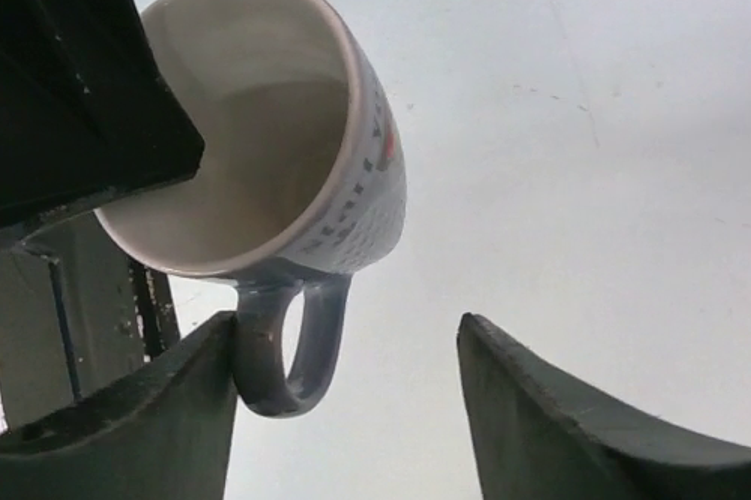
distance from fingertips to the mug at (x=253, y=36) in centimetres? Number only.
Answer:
7.6
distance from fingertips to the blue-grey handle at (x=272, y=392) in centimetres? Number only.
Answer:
2.7
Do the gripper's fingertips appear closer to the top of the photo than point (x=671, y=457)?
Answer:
yes
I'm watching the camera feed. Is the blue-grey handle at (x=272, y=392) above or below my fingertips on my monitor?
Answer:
below
